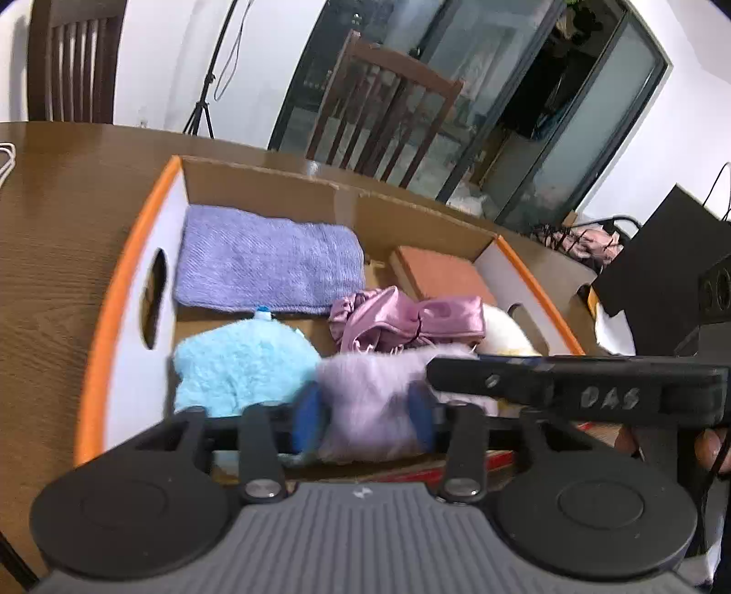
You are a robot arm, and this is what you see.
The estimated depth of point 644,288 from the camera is 19.3 in.
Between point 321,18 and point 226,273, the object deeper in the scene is point 321,18.
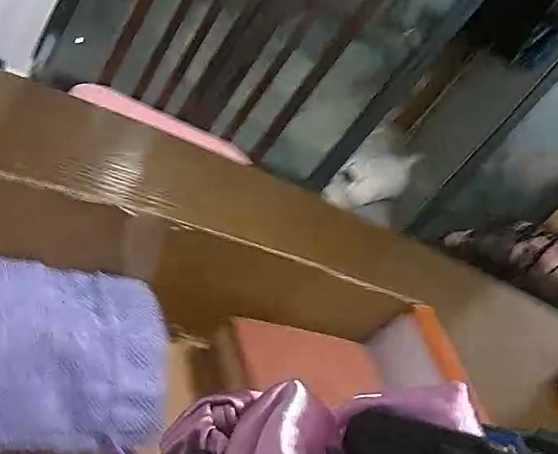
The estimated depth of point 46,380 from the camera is 8.5 in.
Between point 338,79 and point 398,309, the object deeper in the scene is point 338,79.
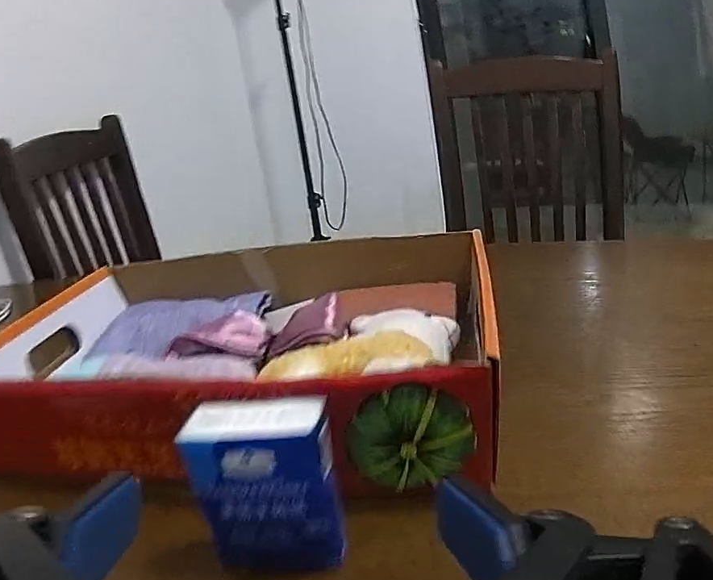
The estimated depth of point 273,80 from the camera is 75.8 in.
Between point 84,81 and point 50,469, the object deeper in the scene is point 84,81.
